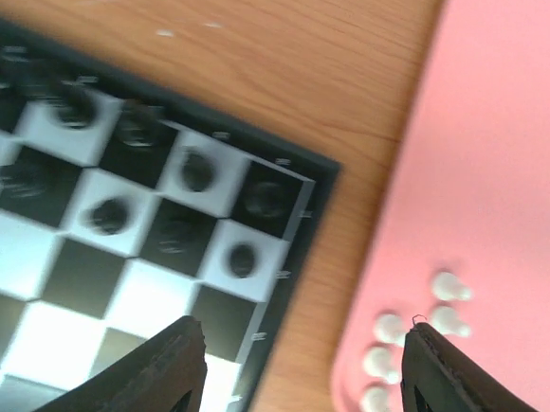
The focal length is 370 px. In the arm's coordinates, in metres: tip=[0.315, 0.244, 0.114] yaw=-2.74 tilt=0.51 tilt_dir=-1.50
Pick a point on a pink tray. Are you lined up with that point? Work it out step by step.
Pink tray: at (496, 201)
Going straight down, the gripper lands at: (276, 286)
Offset right in the image ≈ 0.130 m
Offset up in the image ≈ 0.045 m
Image right, in the arm's axes = (cos(yaw), sin(yaw)) = (cos(-2.74), sin(-2.74)) = (-0.920, -0.391)
Image up, in the arm's axes = (-sin(yaw), cos(yaw)) = (0.391, -0.920)
Move = offset right × image right + offset up × image up = 0.130 × (-0.920, -0.391) + 0.045 × (0.391, -0.920) = (-0.102, -0.092) m
New position = tip + move = (0.315, 0.244) + (-0.102, -0.092) = (0.213, 0.152) m
Length of the move = √((-0.102)² + (-0.092)²) = 0.137 m
Lined up (within 0.02 m)? 0.137 ≥ 0.02, so no
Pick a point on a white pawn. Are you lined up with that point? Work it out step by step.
White pawn: at (446, 319)
Going straight down, the gripper lands at: (276, 286)
Offset right in the image ≈ 0.095 m
Offset up in the image ≈ -0.022 m
Image right, in the arm's axes = (cos(yaw), sin(yaw)) = (cos(-2.74), sin(-2.74)) = (-0.920, -0.391)
Image up, in the arm's axes = (-sin(yaw), cos(yaw)) = (0.391, -0.920)
Move = offset right × image right + offset up × image up = 0.095 × (-0.920, -0.391) + (-0.022) × (0.391, -0.920) = (-0.096, -0.017) m
New position = tip + move = (0.315, 0.244) + (-0.096, -0.017) = (0.219, 0.227) m
Length of the move = √((-0.096)² + (-0.017)²) = 0.097 m
Lined up (within 0.02 m)? 0.097 ≥ 0.02, so no
